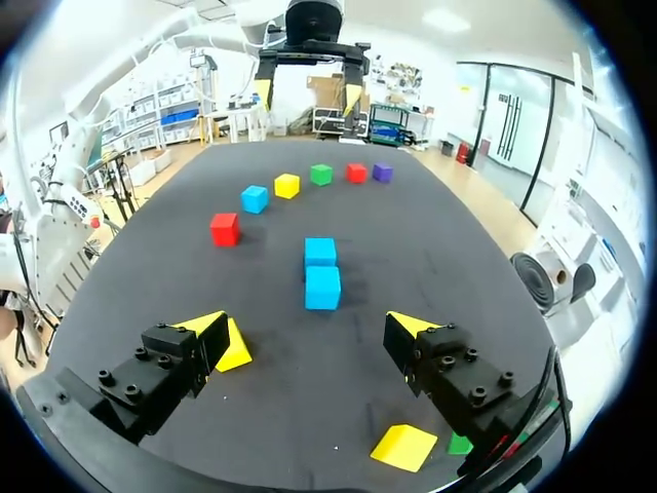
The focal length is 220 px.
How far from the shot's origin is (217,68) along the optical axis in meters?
2.93

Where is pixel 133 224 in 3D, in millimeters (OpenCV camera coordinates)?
(-319, -25, 287)

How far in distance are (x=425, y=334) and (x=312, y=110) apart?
433.6cm

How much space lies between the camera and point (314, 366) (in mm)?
155

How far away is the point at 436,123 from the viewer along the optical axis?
3852 mm

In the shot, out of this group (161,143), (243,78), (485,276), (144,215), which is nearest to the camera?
(485,276)

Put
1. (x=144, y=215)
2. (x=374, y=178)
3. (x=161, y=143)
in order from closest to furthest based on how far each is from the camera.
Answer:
(x=144, y=215) → (x=374, y=178) → (x=161, y=143)

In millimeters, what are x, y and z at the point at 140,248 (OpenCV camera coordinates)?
(-256, 14, 244)

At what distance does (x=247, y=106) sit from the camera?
6.870 feet

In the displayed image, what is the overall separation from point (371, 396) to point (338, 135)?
3964 millimetres

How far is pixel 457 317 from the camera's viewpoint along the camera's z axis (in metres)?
0.19

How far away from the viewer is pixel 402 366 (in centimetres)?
7.8

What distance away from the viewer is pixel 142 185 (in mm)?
2201

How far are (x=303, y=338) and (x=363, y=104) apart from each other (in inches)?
164.94

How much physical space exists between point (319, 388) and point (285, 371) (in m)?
0.03

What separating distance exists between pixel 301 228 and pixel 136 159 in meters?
4.75

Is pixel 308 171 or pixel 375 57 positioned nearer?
pixel 308 171

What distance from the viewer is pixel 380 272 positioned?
239mm

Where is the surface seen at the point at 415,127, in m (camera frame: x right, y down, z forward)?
(2.136, -2.333, 3.785)

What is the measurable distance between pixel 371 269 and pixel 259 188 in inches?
8.00

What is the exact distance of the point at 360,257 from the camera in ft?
0.85

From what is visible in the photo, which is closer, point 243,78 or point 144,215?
point 144,215
